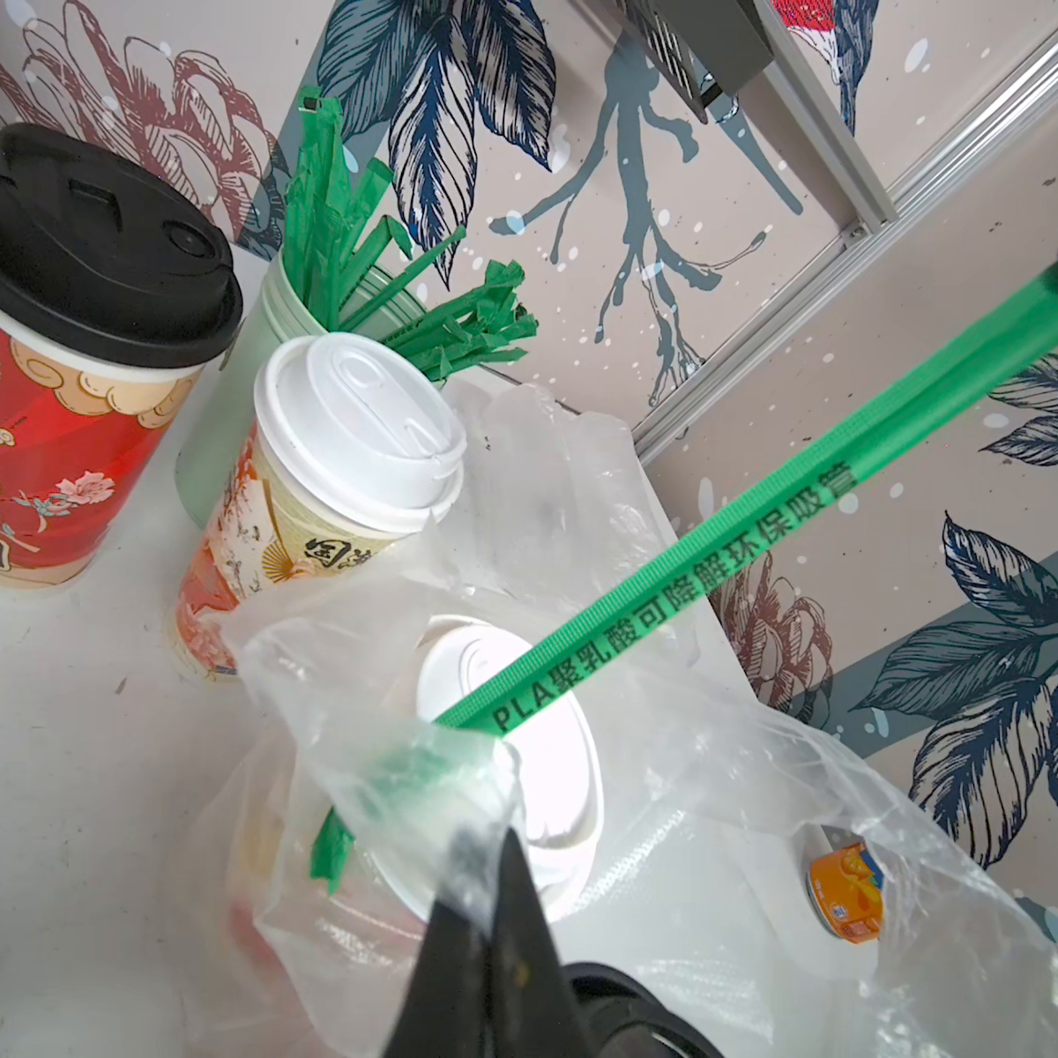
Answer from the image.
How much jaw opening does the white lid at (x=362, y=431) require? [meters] 0.085m
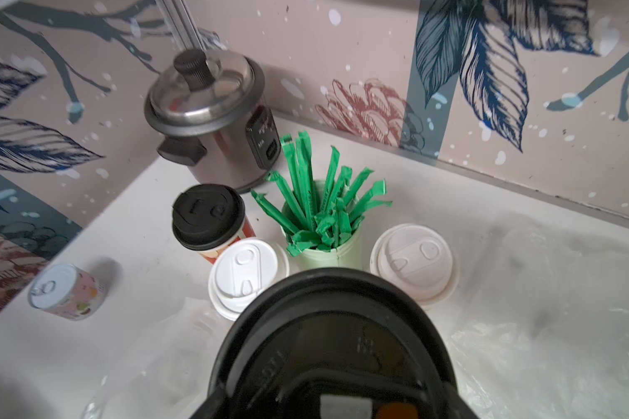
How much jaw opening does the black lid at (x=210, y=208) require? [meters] 0.082m
